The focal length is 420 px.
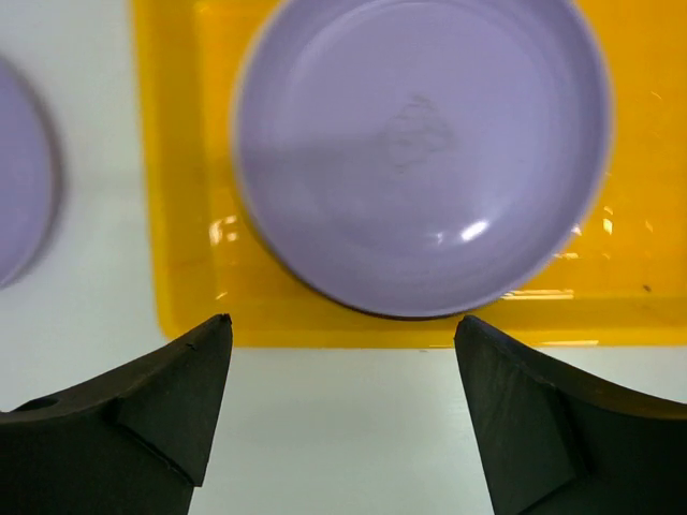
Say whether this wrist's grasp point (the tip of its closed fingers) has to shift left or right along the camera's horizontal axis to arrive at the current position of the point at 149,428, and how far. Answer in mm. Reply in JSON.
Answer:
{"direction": "left", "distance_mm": 39}

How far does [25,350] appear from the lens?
33.9cm

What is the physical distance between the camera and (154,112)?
249 mm

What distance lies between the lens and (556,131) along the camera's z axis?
0.746ft

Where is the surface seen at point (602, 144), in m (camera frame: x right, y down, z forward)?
(0.129, -0.061, 0.214)

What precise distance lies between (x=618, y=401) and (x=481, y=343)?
0.050m

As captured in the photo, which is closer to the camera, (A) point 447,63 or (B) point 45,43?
(A) point 447,63

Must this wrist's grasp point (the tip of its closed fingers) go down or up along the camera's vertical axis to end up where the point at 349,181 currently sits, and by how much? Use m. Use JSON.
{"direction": "up", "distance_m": 0.069}

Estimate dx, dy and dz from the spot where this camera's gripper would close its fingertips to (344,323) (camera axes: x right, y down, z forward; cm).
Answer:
(-0.2, 1.6, 11.6)

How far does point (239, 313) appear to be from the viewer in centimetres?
29.6

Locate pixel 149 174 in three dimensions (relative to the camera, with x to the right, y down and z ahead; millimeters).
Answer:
(-122, -54, 254)

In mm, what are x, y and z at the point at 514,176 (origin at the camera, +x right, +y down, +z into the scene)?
(94, -50, 241)

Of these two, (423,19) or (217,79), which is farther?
(217,79)

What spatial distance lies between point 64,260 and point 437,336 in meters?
0.289

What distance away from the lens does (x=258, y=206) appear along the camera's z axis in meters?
0.240

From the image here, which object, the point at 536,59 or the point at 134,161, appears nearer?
the point at 536,59

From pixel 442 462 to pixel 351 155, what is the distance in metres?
0.235

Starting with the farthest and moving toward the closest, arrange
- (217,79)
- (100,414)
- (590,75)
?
(217,79), (590,75), (100,414)

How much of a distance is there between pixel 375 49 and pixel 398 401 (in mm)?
238

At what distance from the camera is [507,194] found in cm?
24.3

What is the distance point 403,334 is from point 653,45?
248mm

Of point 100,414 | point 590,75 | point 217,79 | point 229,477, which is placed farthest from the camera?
point 229,477

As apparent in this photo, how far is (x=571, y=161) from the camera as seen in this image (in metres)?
0.223

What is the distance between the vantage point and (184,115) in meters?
0.269

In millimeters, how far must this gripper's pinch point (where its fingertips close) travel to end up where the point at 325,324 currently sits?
119

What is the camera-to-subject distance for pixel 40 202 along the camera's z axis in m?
0.323

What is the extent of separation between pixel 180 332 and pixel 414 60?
0.217 meters
